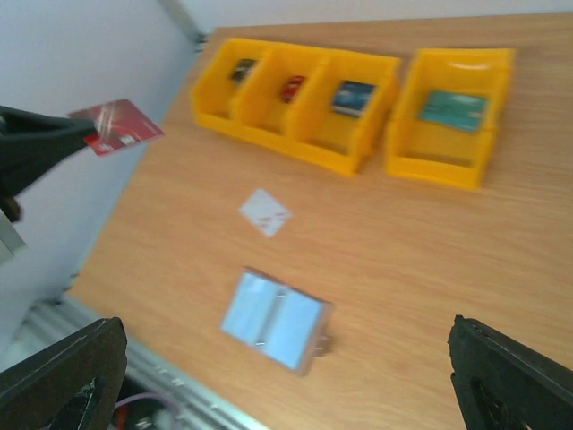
Looking at the pale whitish card at (261, 210), how wide is it?
A) 0.11 meters
B) 0.03 meters
C) 0.06 meters
D) 0.21 meters
Answer: C)
What depth would a depth sensor at the camera report for the pale whitish card at (261, 210)?
A) 2.15 meters
B) 0.31 meters
C) 1.13 meters
D) 0.60 meters
Answer: D)
Which of these is closer to the viewer: the red card at (122, 124) or the teal card at (457, 111)?
A) the red card
B) the teal card
Answer: A)
The pale whitish card at (261, 210) to the teal card at (457, 111), how far?
A) 0.72 meters
B) 1.54 meters
C) 0.34 meters
Answer: C)
